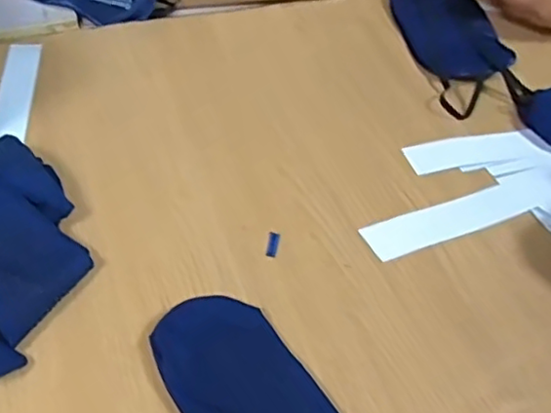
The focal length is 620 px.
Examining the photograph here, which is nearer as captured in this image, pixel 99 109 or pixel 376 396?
pixel 376 396

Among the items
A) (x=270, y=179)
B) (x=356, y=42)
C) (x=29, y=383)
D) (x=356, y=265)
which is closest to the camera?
(x=29, y=383)

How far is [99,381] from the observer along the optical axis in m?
0.39

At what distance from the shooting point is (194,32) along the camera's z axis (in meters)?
0.69

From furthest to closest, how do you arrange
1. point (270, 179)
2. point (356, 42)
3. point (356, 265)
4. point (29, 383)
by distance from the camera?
point (356, 42) → point (270, 179) → point (356, 265) → point (29, 383)

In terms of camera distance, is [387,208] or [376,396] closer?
[376,396]

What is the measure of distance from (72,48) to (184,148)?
0.20 meters

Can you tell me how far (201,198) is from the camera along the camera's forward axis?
1.707ft

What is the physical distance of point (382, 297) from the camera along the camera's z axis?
476 millimetres

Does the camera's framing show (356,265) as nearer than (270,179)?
Yes

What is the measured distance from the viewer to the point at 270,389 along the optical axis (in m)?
0.39

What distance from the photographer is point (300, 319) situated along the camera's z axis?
1.487 ft

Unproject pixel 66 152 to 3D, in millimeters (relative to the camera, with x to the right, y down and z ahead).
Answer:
(-186, -49, 534)

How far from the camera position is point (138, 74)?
2.056ft

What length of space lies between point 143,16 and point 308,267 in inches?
14.78

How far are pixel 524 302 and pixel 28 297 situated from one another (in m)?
0.35

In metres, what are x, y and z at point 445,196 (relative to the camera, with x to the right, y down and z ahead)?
(0.133, -0.007, 0.550)

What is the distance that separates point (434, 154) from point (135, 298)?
295 millimetres

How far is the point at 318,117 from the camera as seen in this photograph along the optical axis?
0.61 metres

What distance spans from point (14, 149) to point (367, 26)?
41.8 cm

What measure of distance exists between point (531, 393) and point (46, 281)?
330 mm

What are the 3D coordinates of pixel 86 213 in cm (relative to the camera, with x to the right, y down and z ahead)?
(-15.6, 0.6, 49.3)

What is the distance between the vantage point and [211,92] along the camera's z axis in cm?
61.3
